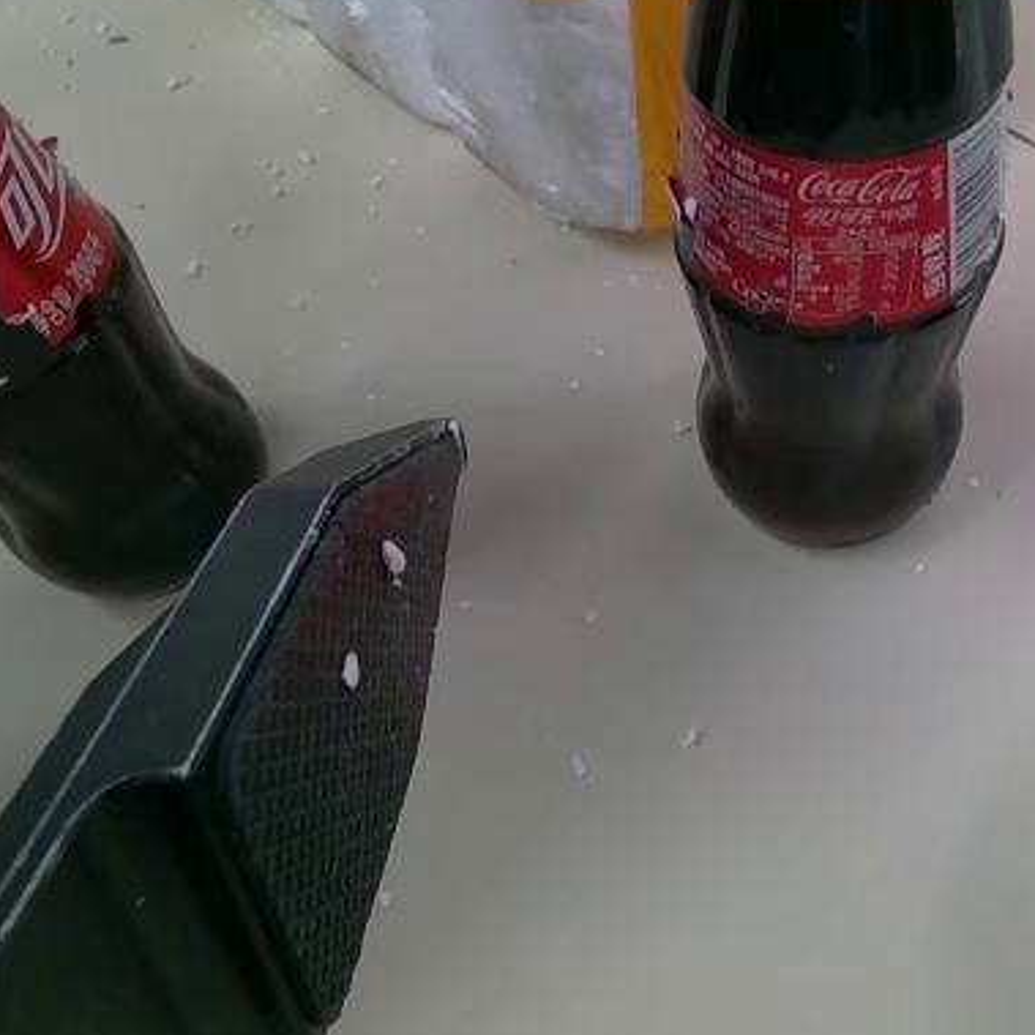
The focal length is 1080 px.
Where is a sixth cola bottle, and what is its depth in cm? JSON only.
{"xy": [839, 241], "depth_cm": 16.0}
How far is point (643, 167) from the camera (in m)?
0.259
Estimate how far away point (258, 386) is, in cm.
27.0
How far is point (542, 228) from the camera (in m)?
0.297
